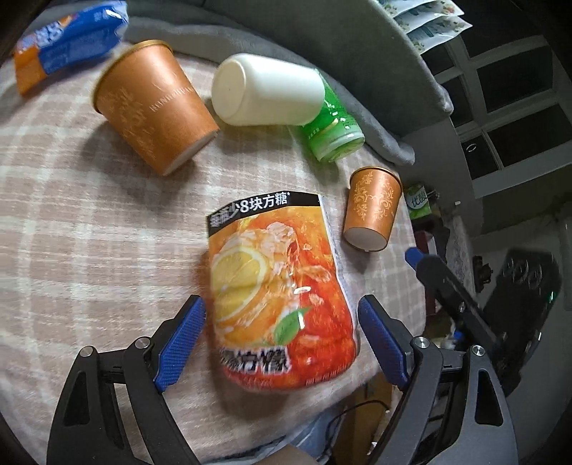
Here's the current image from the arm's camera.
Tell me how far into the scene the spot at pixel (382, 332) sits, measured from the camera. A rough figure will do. About 8 cm.
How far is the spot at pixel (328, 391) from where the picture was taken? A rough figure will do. That's 18 cm.
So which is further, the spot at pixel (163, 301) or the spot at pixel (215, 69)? The more distant is the spot at pixel (215, 69).
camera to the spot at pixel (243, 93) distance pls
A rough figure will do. Roughly 14 cm from the viewpoint.
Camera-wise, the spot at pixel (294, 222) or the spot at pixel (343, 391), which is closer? The spot at pixel (294, 222) is nearer the lens.
